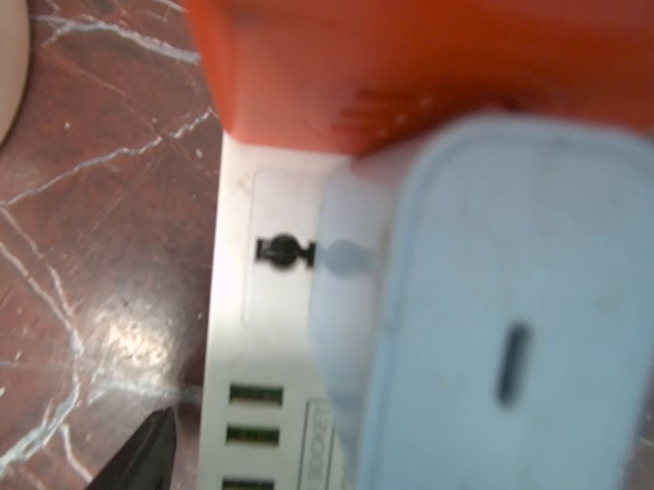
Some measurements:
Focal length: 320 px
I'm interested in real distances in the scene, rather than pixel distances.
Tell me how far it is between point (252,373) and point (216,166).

5.7 centimeters

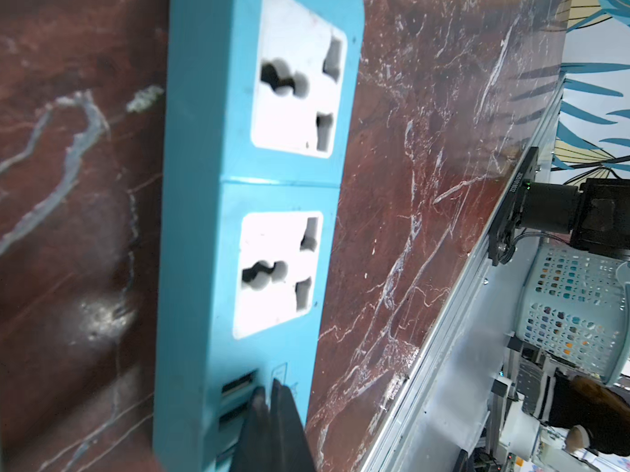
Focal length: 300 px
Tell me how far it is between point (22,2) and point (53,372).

8.5 centimeters

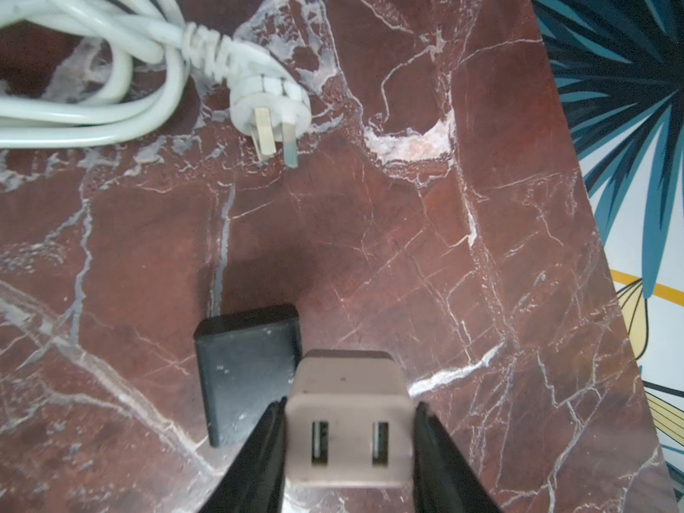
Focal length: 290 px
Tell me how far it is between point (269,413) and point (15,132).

14.2 centimeters

